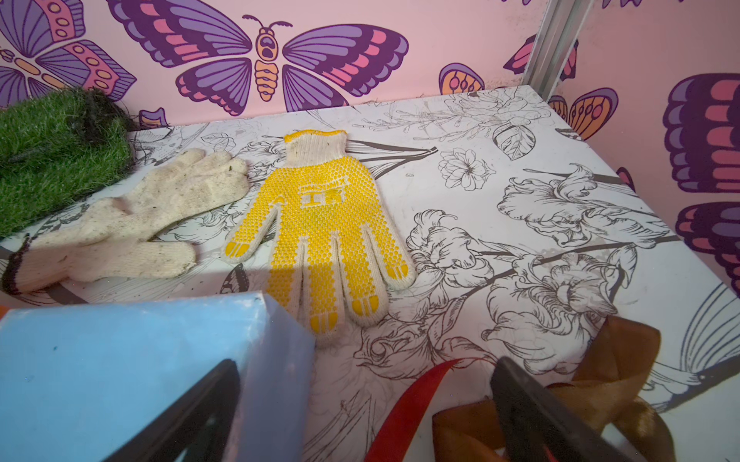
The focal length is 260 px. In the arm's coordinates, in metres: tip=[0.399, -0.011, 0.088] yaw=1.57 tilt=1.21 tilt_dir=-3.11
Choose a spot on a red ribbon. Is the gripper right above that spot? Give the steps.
Red ribbon: at (408, 408)
Where the gripper would land: (376, 415)
Gap right in the picture ≈ 0.019 m
Gap up in the picture ≈ 0.002 m
Picture right, in the arm's axes = (cos(yaw), sin(yaw)) = (cos(1.57), sin(1.57)) = (0.001, 1.000)
Picture up, in the arm's axes = (-sin(yaw), cos(yaw)) = (-1.000, 0.001)
Move = gap right × picture right + gap up × picture up = 0.019 × (0.001, 1.000) + 0.002 × (-1.000, 0.001) = (-0.002, 0.019) m
New position = tip + move = (0.399, -0.011) + (-0.002, 0.019) = (0.397, 0.008) m
Length of the move = √((-0.002)² + 0.019²) = 0.019 m
Lined up (within 0.02 m)? 0.019 < 0.02, so yes
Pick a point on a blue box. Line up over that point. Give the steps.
Blue box: at (120, 359)
Where the gripper would land: (376, 415)
Gap right in the picture ≈ -0.100 m
Gap up in the picture ≈ 0.006 m
Picture right, in the arm's axes = (cos(yaw), sin(yaw)) = (cos(1.57), sin(1.57)) = (0.001, 1.000)
Picture up, in the arm's axes = (-sin(yaw), cos(yaw)) = (-1.000, 0.001)
Move = gap right × picture right + gap up × picture up = -0.100 × (0.001, 1.000) + 0.006 × (-1.000, 0.001) = (-0.006, -0.100) m
New position = tip + move = (0.399, -0.011) + (-0.006, -0.100) = (0.393, -0.111) m
Length of the move = √((-0.006)² + (-0.100)²) = 0.100 m
Lined up before the move (within 0.02 m)? 0.100 ≥ 0.02, so no
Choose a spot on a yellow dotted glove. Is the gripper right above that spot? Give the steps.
Yellow dotted glove: at (324, 232)
Where the gripper would land: (376, 415)
Gap right in the picture ≈ -0.043 m
Gap up in the picture ≈ 0.127 m
Picture right, in the arm's axes = (cos(yaw), sin(yaw)) = (cos(1.57), sin(1.57)) = (0.001, 1.000)
Picture up, in the arm's axes = (-sin(yaw), cos(yaw)) = (-1.000, 0.001)
Move = gap right × picture right + gap up × picture up = -0.043 × (0.001, 1.000) + 0.127 × (-1.000, 0.001) = (-0.127, -0.043) m
New position = tip + move = (0.399, -0.011) + (-0.127, -0.043) = (0.272, -0.054) m
Length of the move = √((-0.127)² + (-0.043)²) = 0.134 m
Lined up (within 0.02 m)? 0.134 ≥ 0.02, so no
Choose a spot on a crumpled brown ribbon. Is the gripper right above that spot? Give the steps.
Crumpled brown ribbon: at (624, 359)
Where the gripper would land: (376, 415)
Gap right in the picture ≈ 0.138 m
Gap up in the picture ≈ 0.020 m
Picture right, in the arm's axes = (cos(yaw), sin(yaw)) = (cos(1.57), sin(1.57)) = (0.001, 1.000)
Picture up, in the arm's axes = (-sin(yaw), cos(yaw)) = (-1.000, 0.001)
Move = gap right × picture right + gap up × picture up = 0.138 × (0.001, 1.000) + 0.020 × (-1.000, 0.001) = (-0.020, 0.138) m
New position = tip + move = (0.399, -0.011) + (-0.020, 0.138) = (0.379, 0.127) m
Length of the move = √((-0.020)² + 0.138²) = 0.139 m
Lined up (within 0.02 m)? 0.139 ≥ 0.02, so no
